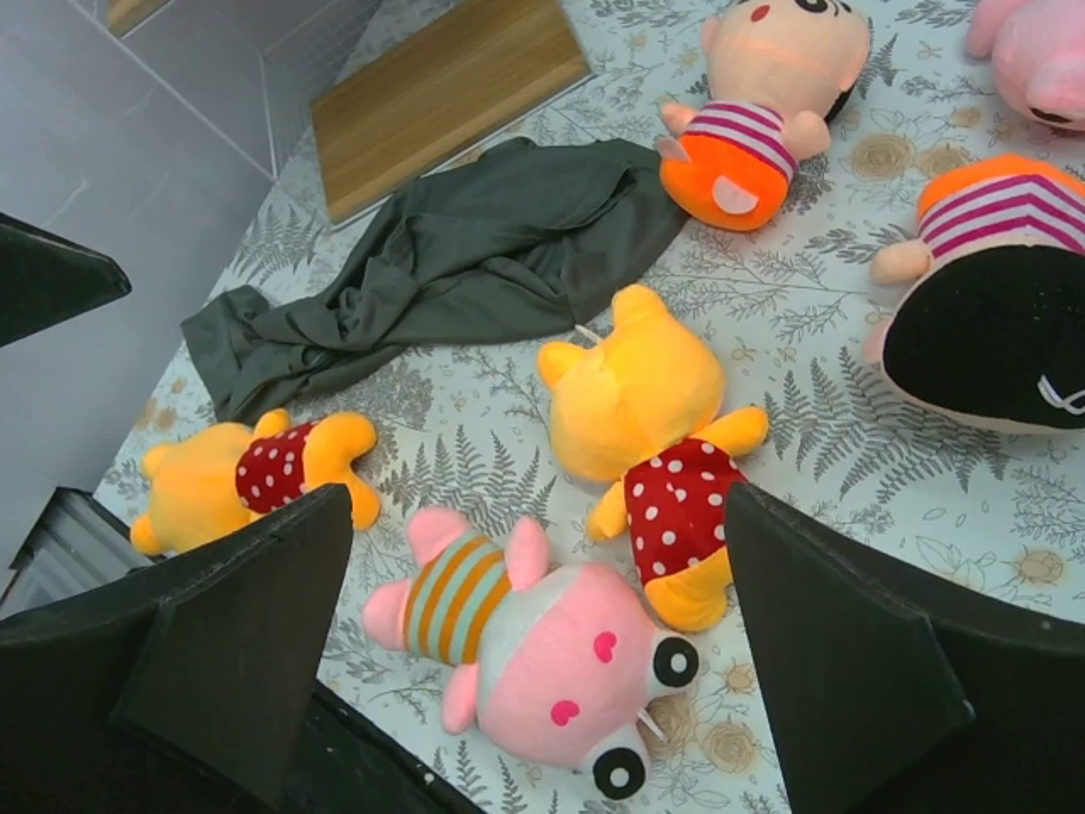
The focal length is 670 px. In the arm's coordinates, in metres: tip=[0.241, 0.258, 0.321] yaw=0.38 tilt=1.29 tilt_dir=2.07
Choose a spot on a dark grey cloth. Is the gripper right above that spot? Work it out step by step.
Dark grey cloth: pixel (511, 246)
Where the gripper would land: (742, 622)
Gap right in the image ≈ -0.145 m
Gap up in the image ≈ 0.297 m
Image right, in the arm's axes = (cos(yaw), sin(yaw)) = (cos(0.38), sin(0.38)) = (0.929, 0.371)
Image up, in the arm's axes = (-sin(yaw), cos(yaw)) = (-0.371, 0.929)
Move = gap right * image right + gap up * image up = -0.145 * (0.929, 0.371) + 0.297 * (-0.371, 0.929) = (-0.245, 0.222) m
Goal = tip + move = (0.241, 0.258) + (-0.245, 0.222) = (-0.004, 0.480) m
Length of the move = sqrt((-0.245)^2 + 0.222^2) = 0.331 m
Lined up (within 0.02 m)? 0.331 >= 0.02, so no
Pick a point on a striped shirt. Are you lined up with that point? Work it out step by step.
Striped shirt: pixel (461, 585)
Where the gripper would land: (742, 622)
Gap right in the image ≈ -0.158 m
Gap up in the image ≈ 0.022 m
Image right, in the arm's axes = (cos(yaw), sin(yaw)) = (cos(0.38), sin(0.38)) = (0.929, 0.371)
Image up, in the arm's axes = (-sin(yaw), cos(yaw)) = (-0.371, 0.929)
Move = gap right * image right + gap up * image up = -0.158 * (0.929, 0.371) + 0.022 * (-0.371, 0.929) = (-0.155, -0.038) m
Goal = tip + move = (0.241, 0.258) + (-0.155, -0.038) = (0.086, 0.220) m
Length of the move = sqrt((-0.155)^2 + (-0.038)^2) = 0.160 m
Lined up (within 0.02 m)? 0.160 >= 0.02, so no
